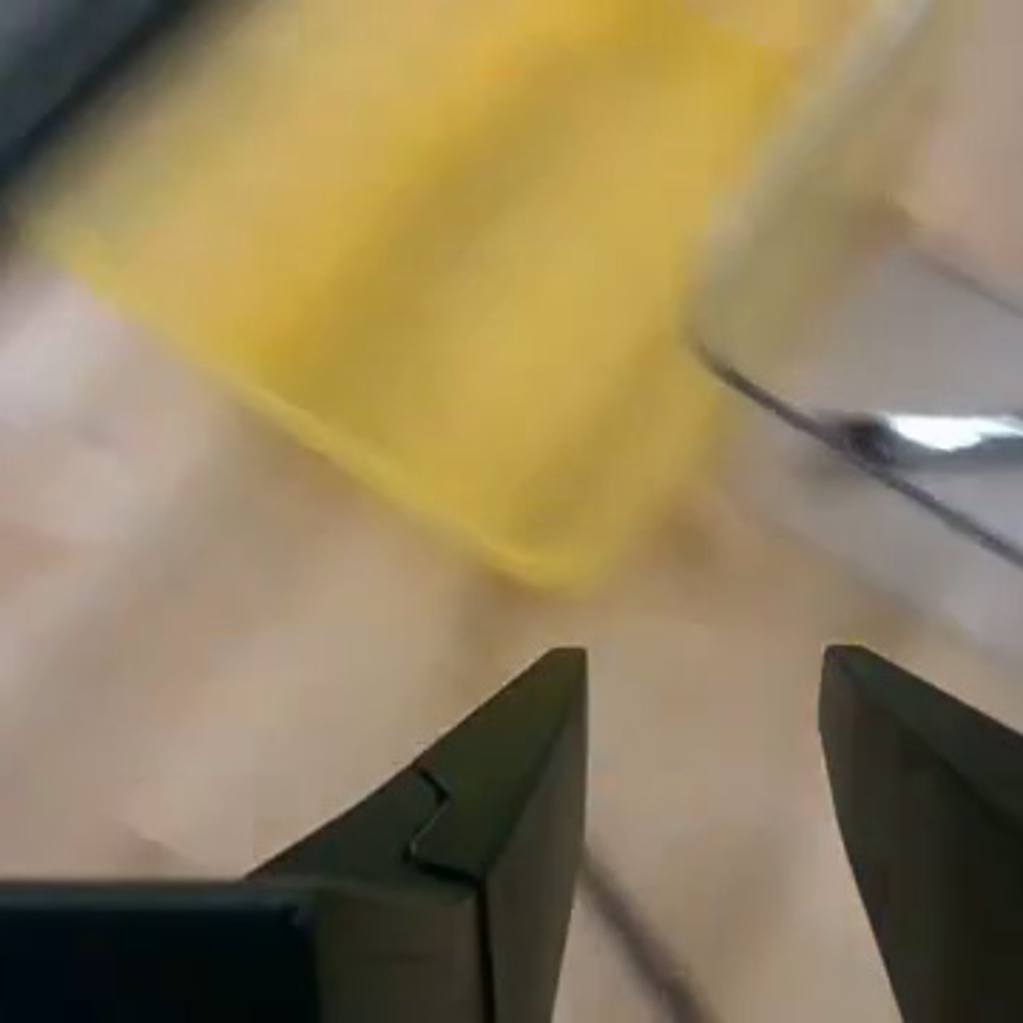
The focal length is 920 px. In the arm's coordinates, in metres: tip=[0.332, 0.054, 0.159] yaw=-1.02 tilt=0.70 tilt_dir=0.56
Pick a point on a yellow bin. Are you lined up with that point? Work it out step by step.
Yellow bin: pixel (399, 197)
Spot straight below the gripper: (664, 788)
Offset right in the picture ≈ -0.098 m
Offset up in the picture ≈ 0.216 m
Picture right, in the arm's axes = (cos(yaw), sin(yaw)) = (cos(-1.02), sin(-1.02)) = (0.523, -0.852)
Picture up, in the arm's axes = (-sin(yaw), cos(yaw)) = (0.852, 0.523)
Move = offset right × picture right + offset up × picture up = -0.098 × (0.523, -0.852) + 0.216 × (0.852, 0.523) = (0.133, 0.196) m
Target = tip + move = (0.332, 0.054) + (0.133, 0.196) = (0.465, 0.250) m
Length of the move = √(0.133² + 0.196²) = 0.237 m
Lined up (within 0.02 m)? 0.237 ≥ 0.02, so no
